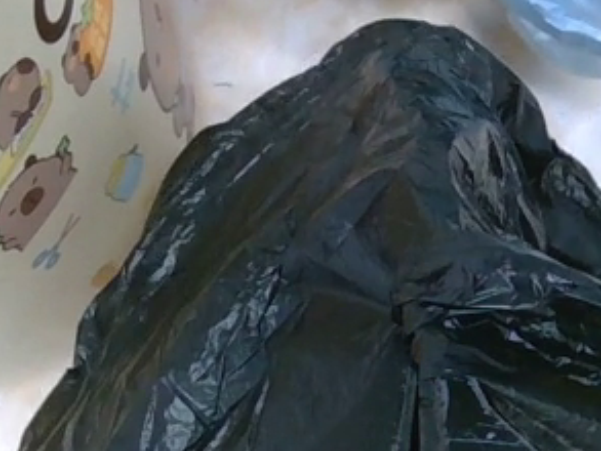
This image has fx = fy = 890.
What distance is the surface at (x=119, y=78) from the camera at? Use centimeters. 25.8
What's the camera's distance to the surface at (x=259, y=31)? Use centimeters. 40.4
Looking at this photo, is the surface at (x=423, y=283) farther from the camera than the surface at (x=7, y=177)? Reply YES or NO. NO
